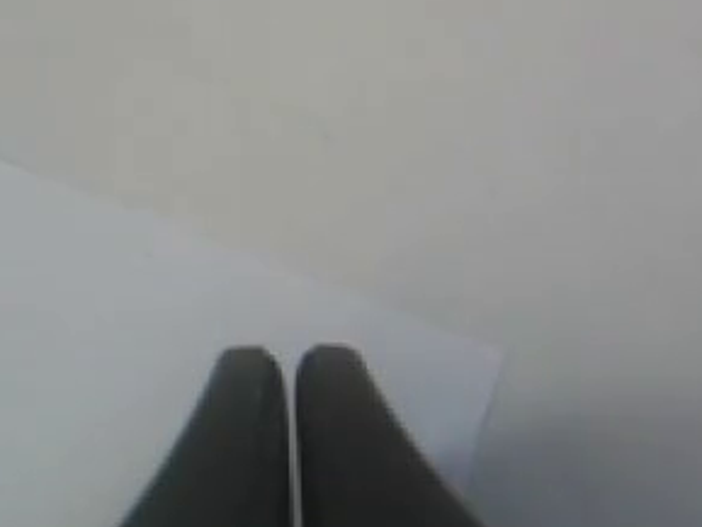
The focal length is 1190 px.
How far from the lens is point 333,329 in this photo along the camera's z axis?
0.453 feet

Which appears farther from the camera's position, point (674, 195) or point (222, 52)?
point (222, 52)

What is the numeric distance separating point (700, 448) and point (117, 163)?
7.7 cm

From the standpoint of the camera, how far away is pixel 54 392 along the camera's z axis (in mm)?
151

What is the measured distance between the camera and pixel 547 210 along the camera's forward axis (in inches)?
5.16

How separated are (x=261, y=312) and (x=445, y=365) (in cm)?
2.3

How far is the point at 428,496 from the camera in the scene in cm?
8.9

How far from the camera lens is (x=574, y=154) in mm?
131

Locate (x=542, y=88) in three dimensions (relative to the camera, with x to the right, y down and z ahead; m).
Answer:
(0.021, -0.019, 0.134)

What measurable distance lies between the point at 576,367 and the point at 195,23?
0.065m

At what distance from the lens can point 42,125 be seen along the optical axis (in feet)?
0.521

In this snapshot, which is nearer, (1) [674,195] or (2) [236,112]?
(1) [674,195]

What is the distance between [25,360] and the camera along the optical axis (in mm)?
153

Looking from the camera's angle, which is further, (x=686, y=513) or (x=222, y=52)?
(x=222, y=52)

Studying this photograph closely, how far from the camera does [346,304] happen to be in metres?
0.138

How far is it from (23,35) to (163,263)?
0.138 ft

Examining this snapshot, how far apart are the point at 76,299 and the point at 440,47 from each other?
0.056m

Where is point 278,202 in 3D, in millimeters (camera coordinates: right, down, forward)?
(-9, -7, 143)

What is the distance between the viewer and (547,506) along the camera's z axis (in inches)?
4.96

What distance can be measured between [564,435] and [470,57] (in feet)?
0.141

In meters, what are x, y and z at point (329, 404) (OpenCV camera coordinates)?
(-0.002, 0.012, 0.103)
